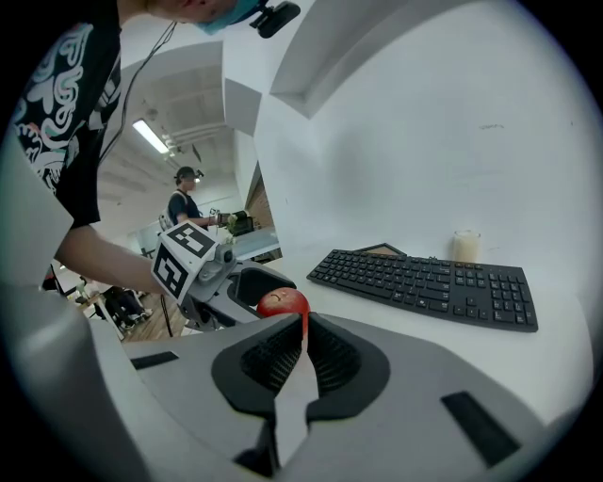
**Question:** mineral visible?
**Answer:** No

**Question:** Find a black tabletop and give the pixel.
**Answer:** I'd need a view that shows the black tabletop, and this one doesn't.

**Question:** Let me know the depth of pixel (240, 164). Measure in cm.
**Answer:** Somewhere near 236.0 centimeters.

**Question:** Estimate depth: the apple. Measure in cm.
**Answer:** That's 17.5 centimeters.

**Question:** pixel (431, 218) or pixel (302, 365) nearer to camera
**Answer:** pixel (302, 365)

